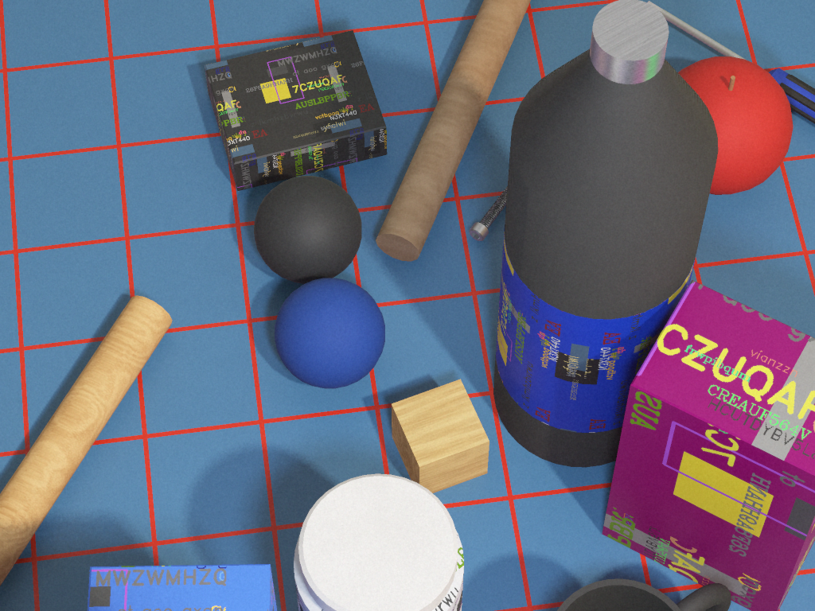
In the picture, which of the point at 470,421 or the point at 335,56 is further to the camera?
the point at 335,56

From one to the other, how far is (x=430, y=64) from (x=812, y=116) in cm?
21.4

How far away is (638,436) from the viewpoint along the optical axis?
3.220ft

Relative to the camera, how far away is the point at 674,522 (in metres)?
1.033

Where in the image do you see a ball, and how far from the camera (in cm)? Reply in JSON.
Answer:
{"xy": [307, 229], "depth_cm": 111.5}

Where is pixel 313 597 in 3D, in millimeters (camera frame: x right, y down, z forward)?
(-41, 126, 937)

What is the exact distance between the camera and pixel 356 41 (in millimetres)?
1203

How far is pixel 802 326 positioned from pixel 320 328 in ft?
0.849

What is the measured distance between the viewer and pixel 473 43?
1207 mm

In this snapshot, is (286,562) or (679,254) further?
(286,562)

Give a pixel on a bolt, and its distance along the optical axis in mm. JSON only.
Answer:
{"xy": [489, 218], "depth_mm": 1172}

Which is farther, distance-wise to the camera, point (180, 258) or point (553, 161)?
point (180, 258)

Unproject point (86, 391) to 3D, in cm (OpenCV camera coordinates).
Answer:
(-16.2, 4.3, 110.0)

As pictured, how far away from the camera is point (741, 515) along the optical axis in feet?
3.250

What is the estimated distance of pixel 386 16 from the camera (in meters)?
1.247

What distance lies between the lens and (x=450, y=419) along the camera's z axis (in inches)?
42.47

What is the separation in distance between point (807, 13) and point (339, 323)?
1.166ft

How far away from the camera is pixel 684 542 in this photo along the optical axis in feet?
3.430

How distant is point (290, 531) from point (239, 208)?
0.635 ft
